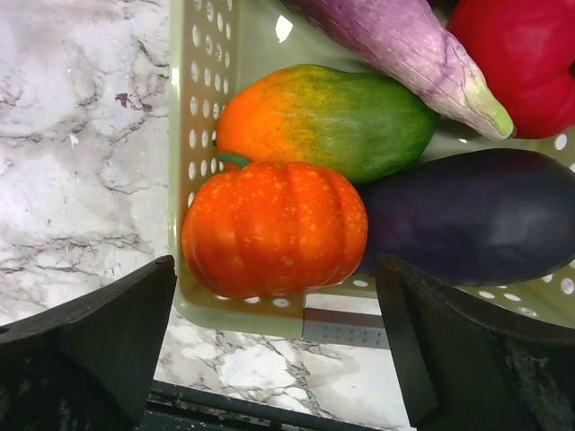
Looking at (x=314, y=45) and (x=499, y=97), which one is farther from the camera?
(x=314, y=45)

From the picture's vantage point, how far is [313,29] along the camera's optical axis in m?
0.212

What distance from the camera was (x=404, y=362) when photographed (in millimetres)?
115

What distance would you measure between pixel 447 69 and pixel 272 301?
0.437 feet

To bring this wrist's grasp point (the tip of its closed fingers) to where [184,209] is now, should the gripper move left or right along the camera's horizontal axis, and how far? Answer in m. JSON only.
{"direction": "left", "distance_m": 0.043}

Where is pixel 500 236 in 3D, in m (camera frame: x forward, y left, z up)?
(0.161, -0.097, -0.009)

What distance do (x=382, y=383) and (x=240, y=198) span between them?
21.1 cm

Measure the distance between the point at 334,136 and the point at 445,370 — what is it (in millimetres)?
116

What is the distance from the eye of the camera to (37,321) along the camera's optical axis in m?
0.082

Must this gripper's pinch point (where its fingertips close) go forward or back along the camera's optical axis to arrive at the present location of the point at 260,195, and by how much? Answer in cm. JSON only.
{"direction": "back", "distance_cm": 1.8}

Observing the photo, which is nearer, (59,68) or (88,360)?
(88,360)

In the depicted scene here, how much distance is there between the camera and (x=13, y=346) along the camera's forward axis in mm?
63

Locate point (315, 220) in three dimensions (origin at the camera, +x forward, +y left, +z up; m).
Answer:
(0.132, -0.010, -0.001)

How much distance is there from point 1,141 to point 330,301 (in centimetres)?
24.9

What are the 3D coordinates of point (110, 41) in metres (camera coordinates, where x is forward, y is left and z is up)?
(0.223, 0.115, 0.113)

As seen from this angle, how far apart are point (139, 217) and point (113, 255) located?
0.121ft

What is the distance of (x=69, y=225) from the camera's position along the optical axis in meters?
0.254

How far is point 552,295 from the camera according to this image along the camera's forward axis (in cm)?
19.0

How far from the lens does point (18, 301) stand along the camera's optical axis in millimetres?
271

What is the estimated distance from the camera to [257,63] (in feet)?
0.715

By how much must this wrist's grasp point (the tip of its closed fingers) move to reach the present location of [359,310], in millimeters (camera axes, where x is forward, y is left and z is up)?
(30, -41, -27)

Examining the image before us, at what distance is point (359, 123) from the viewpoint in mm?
170

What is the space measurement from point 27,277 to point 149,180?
12.8 cm

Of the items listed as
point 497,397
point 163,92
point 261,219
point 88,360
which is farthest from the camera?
point 163,92

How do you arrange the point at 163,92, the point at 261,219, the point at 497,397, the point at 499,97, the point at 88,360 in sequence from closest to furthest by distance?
the point at 497,397 → the point at 88,360 → the point at 261,219 → the point at 499,97 → the point at 163,92

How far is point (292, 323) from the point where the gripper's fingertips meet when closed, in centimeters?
3.6
